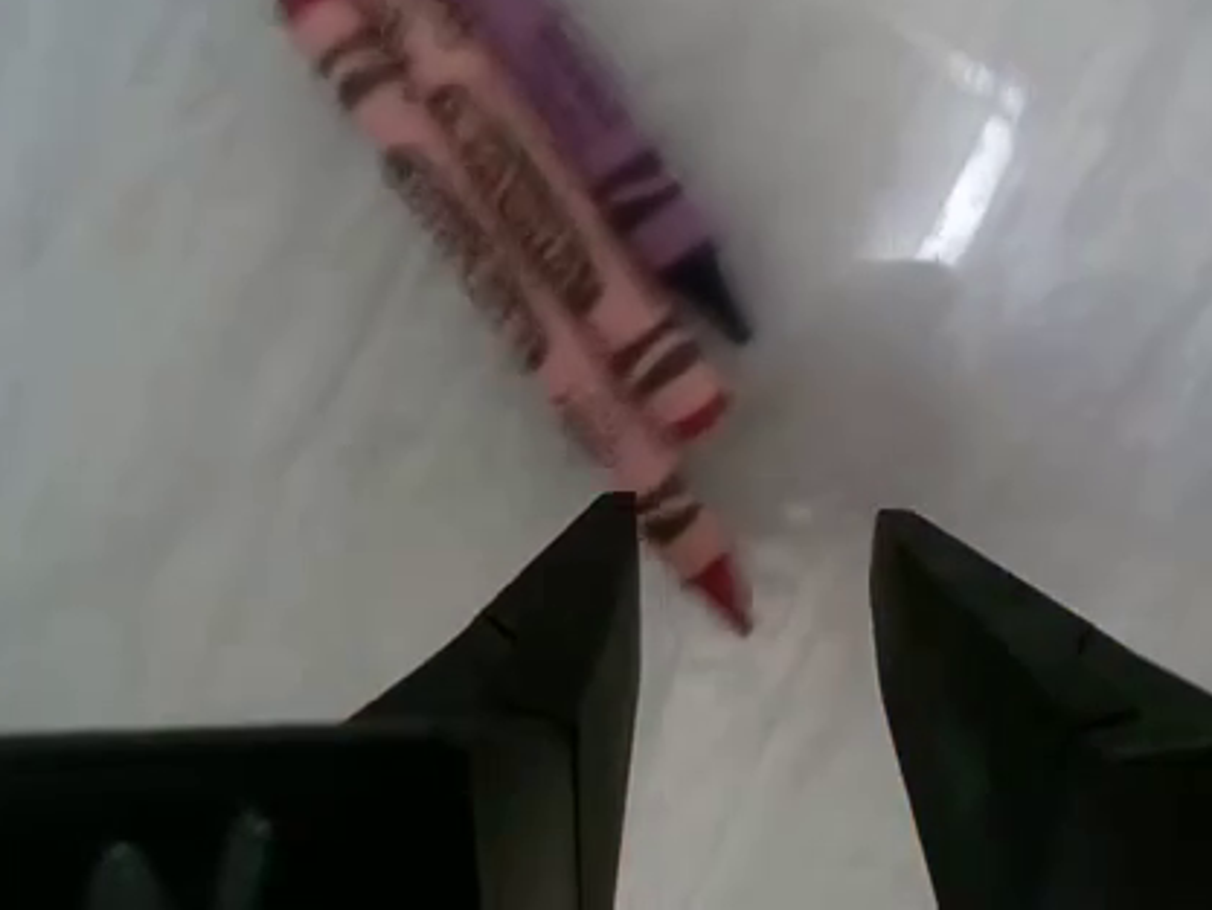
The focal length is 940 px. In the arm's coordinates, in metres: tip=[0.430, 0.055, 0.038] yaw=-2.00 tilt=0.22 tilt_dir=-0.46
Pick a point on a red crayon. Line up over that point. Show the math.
Red crayon: at (655, 460)
Going straight down, the gripper lands at: (743, 521)
Error right in the image ≈ -0.012 m
Error up in the image ≈ 0.010 m
Image right, in the arm's axes = (cos(yaw), sin(yaw)) = (cos(-2.00), sin(-2.00)) = (-0.416, -0.909)
Image up, in the arm's axes = (-sin(yaw), cos(yaw)) = (0.909, -0.416)
Move = error right · image right + error up · image up = -0.012 · (-0.416, -0.909) + 0.010 · (0.909, -0.416) = (0.014, 0.007) m
Goal = tip + move = (0.430, 0.055) + (0.014, 0.007) = (0.444, 0.062) m
Length of the move = √(0.014² + 0.007²) = 0.016 m
Already lined up (within 0.02 m)? 0.016 < 0.02, so yes
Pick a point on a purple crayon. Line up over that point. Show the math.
Purple crayon: at (544, 82)
Going straight down, the gripper lands at: (743, 521)
Error right in the image ≈ -0.024 m
Error up in the image ≈ 0.053 m
Image right, in the arm's axes = (cos(yaw), sin(yaw)) = (cos(-2.00), sin(-2.00)) = (-0.416, -0.909)
Image up, in the arm's axes = (-sin(yaw), cos(yaw)) = (0.909, -0.416)
Move = error right · image right + error up · image up = -0.024 · (-0.416, -0.909) + 0.053 · (0.909, -0.416) = (0.058, 0.000) m
Goal = tip + move = (0.430, 0.055) + (0.058, 0.000) = (0.488, 0.055) m
Length of the move = √(0.058² + 0.000²) = 0.058 m
Already lined up (within 0.02 m)? 0.058 ≥ 0.02, so no
